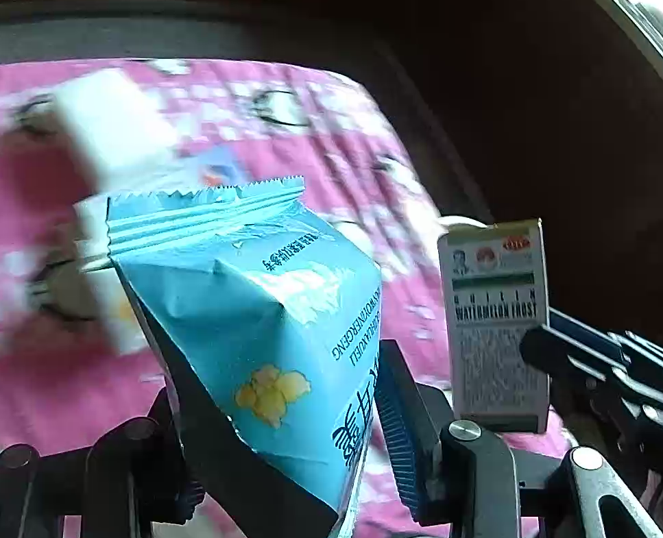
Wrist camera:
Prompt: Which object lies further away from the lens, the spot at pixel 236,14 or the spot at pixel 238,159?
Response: The spot at pixel 236,14

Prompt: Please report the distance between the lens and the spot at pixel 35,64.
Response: About 25.1 cm

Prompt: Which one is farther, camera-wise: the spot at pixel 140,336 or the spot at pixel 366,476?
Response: The spot at pixel 366,476

